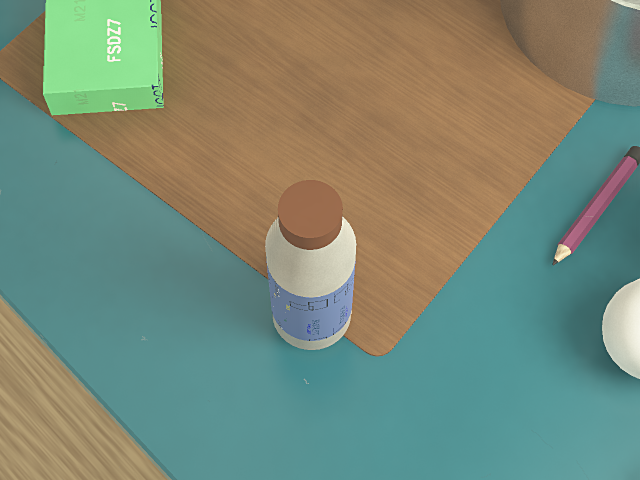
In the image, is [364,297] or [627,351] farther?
[364,297]

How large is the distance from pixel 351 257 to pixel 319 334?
0.073m

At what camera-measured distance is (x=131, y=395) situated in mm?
602

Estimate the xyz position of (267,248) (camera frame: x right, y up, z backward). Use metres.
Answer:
(-0.026, -0.004, -0.535)

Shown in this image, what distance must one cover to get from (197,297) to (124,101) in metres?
0.134

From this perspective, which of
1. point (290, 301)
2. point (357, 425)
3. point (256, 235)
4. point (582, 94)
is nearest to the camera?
point (290, 301)

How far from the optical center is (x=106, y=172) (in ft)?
2.170

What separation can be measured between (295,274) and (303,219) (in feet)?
0.118

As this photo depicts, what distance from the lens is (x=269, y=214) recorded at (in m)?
0.647

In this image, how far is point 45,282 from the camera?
63.1 centimetres

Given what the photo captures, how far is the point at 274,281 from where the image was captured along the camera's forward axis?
1.792ft

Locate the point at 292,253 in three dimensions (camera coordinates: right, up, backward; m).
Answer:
(-0.013, -0.006, -0.516)

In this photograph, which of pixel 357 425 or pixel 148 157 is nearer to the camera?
pixel 357 425

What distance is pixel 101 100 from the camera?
2.182 ft

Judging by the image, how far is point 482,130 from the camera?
2.206 feet

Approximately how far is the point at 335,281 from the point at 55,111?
0.242 m

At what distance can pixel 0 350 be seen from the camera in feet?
5.167
